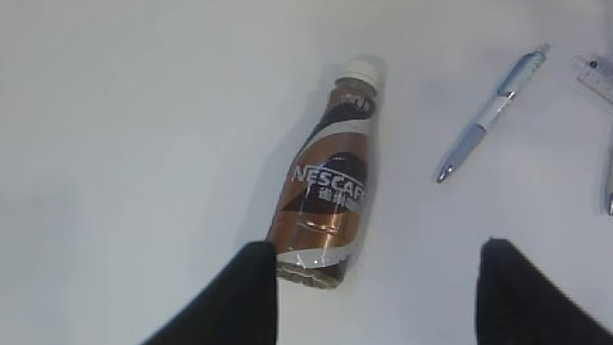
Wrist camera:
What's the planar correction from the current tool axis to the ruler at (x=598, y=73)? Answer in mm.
Aligning the claw with the ruler at (x=598, y=73) in gripper coordinates takes 183 mm right and 71 mm down.
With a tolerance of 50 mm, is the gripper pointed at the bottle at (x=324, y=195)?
no
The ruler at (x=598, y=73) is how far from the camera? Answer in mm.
The distance from the camera to the ruler at (x=598, y=73) comes out to 504 mm.
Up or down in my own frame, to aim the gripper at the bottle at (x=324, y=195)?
In gripper coordinates, pointing straight at the bottle at (x=324, y=195) requires the gripper to move down.
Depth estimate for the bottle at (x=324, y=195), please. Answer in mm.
The estimated depth of the bottle at (x=324, y=195) from the camera is 404 mm.
